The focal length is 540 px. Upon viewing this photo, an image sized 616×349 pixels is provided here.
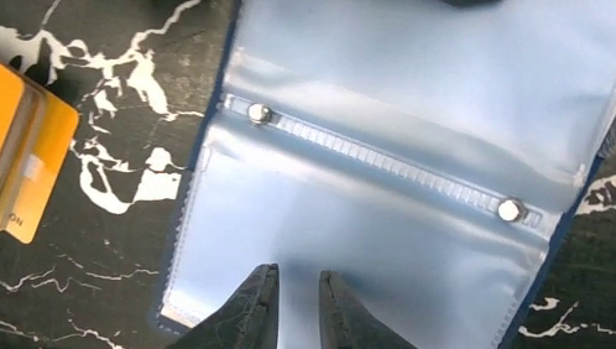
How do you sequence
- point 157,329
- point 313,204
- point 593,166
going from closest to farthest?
point 593,166
point 313,204
point 157,329

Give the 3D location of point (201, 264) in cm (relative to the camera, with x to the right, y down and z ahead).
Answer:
(-3.4, 2.9, 17.0)

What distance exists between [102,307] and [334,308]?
109 mm

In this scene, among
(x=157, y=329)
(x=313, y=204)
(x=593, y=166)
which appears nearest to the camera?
(x=593, y=166)

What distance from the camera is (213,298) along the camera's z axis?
171mm

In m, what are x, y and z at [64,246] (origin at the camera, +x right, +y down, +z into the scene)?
(-0.085, 0.025, 0.183)

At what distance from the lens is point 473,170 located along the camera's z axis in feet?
0.466

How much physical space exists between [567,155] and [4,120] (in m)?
0.161

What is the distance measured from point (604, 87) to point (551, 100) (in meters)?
0.012

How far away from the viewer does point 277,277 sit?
150 millimetres

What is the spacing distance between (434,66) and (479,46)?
0.012m

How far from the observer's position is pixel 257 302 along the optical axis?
0.111 meters

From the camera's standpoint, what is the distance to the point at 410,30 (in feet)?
0.464

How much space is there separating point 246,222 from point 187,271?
2.8cm

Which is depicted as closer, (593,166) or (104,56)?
(593,166)

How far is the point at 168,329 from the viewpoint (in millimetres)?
177

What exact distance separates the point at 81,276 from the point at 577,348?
15.9 cm

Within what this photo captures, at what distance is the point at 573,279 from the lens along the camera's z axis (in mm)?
141

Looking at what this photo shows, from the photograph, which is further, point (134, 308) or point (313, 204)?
point (134, 308)

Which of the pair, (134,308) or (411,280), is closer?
(411,280)

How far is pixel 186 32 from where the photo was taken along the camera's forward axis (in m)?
0.160

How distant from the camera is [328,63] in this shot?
0.490 feet

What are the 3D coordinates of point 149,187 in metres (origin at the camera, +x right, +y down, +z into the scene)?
(-0.051, 0.004, 0.171)
